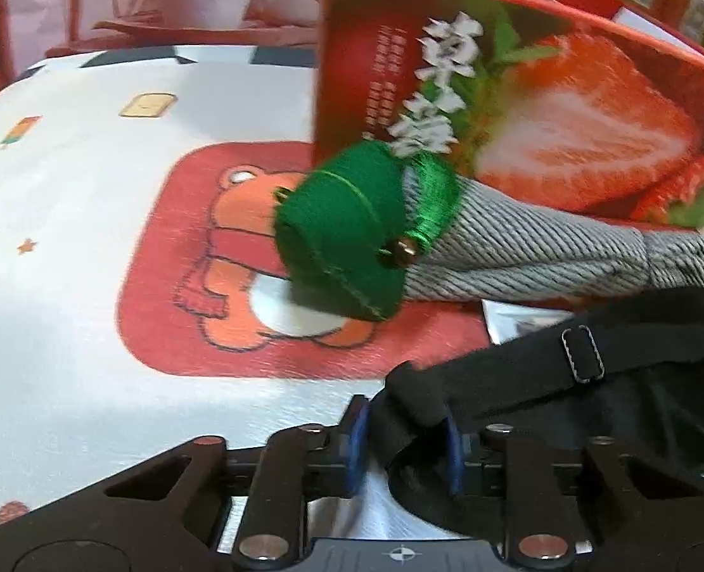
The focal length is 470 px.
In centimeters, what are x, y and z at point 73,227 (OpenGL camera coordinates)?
(-15.9, 3.4, -23.2)

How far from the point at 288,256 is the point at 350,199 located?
0.03m

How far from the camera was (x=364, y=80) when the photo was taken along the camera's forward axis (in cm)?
21.7

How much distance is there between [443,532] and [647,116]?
0.826ft

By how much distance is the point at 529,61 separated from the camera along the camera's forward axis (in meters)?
0.21

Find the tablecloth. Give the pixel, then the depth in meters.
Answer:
[63, 222], 0.233 meters

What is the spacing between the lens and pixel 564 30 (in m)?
0.19

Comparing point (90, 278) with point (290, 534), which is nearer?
point (290, 534)

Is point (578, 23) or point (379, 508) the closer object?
point (379, 508)

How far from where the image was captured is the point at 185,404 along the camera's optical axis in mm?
171

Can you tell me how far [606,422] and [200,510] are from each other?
0.515ft

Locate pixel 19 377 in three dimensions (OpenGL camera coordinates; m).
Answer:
(-0.147, -0.038, -0.166)

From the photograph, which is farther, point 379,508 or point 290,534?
point 379,508

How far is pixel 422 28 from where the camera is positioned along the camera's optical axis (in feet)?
0.65

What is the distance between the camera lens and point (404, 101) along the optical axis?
22.6 cm

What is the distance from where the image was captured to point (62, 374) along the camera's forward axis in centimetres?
17.1

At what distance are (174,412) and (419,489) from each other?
95 mm

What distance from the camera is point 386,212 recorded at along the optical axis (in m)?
0.17
